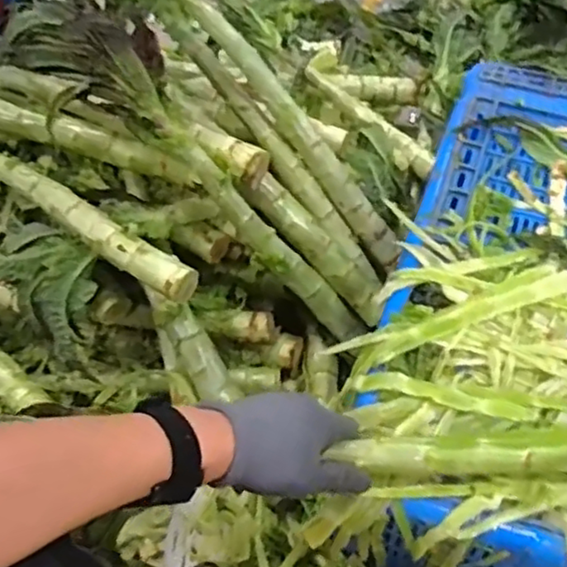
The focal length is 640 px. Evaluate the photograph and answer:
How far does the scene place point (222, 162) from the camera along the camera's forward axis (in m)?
0.84

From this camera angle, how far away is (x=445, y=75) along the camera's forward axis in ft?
3.74

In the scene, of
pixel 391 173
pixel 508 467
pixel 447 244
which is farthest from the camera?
pixel 391 173

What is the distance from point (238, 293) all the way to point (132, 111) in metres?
0.28

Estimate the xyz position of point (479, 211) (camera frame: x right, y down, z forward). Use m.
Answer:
(0.212, -0.076, 0.671)

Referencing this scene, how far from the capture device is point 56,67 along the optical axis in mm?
968

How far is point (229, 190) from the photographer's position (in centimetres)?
81.8

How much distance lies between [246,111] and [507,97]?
1.113 feet

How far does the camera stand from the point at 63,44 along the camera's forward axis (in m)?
0.82

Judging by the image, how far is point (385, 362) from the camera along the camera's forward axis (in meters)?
0.59

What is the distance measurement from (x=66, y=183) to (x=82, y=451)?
0.57 m

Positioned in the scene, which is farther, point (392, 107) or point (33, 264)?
point (392, 107)

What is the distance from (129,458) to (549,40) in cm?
127.8

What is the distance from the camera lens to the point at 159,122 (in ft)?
2.57

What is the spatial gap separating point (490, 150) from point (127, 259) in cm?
43.8

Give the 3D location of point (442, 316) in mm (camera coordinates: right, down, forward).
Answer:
(154, 33, 596)

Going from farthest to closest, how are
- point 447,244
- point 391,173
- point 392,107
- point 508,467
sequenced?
point 392,107 → point 391,173 → point 447,244 → point 508,467

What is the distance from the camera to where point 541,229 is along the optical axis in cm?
66.8

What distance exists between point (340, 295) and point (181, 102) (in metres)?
0.33

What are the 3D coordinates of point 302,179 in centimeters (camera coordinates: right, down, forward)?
(3.2, -13.9, 90.8)

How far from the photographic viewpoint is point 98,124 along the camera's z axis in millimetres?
882

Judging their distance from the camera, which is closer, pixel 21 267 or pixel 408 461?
pixel 408 461

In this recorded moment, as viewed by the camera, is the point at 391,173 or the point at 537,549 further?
the point at 391,173
